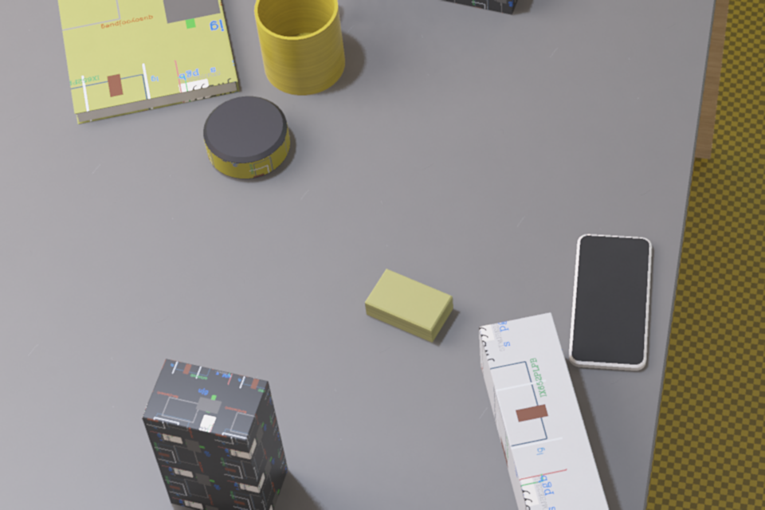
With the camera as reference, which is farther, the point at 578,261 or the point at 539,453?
the point at 578,261

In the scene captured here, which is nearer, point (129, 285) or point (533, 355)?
point (533, 355)

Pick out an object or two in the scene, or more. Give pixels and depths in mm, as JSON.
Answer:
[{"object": "box", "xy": [215, 438], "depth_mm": 1621}, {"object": "phone", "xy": [610, 303], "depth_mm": 1837}]

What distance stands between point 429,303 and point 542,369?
0.498ft

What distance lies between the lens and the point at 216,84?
2.01 metres

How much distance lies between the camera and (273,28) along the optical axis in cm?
203.1

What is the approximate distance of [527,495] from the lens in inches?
65.43

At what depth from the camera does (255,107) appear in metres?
1.97

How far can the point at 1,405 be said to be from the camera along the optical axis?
1.83 metres

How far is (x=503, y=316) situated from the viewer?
1847 mm

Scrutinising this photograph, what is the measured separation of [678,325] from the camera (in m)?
2.64

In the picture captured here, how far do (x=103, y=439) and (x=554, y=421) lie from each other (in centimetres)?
42.0

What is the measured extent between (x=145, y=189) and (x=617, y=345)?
1.653 feet

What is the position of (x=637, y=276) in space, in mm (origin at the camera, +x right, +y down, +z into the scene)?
(243, 20, 1852)

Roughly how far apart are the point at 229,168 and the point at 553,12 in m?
0.39

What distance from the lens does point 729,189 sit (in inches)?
108.68

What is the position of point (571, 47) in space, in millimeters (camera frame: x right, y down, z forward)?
(197, -216, 2028)

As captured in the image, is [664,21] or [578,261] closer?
[578,261]
